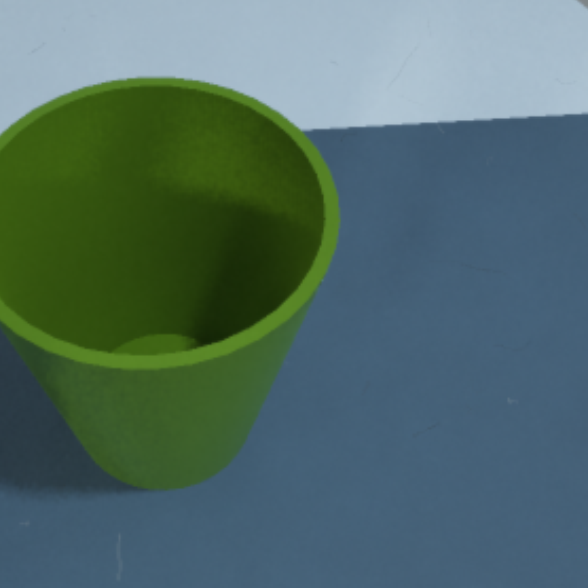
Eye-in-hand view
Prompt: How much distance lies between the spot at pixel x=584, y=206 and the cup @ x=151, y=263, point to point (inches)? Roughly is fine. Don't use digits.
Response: Seven inches

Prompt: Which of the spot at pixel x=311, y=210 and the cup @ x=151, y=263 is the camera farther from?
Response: The cup @ x=151, y=263

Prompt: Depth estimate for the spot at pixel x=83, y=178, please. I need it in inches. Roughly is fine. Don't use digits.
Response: Seven inches

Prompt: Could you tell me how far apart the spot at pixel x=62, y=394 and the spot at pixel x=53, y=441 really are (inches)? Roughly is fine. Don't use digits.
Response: Three inches

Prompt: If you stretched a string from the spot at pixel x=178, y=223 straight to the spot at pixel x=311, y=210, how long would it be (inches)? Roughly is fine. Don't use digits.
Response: Two inches

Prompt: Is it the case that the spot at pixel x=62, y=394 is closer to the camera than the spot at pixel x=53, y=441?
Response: Yes

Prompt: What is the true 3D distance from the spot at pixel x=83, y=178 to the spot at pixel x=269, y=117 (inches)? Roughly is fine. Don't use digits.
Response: Two inches

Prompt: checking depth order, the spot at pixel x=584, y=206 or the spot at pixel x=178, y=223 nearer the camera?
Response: The spot at pixel x=178, y=223

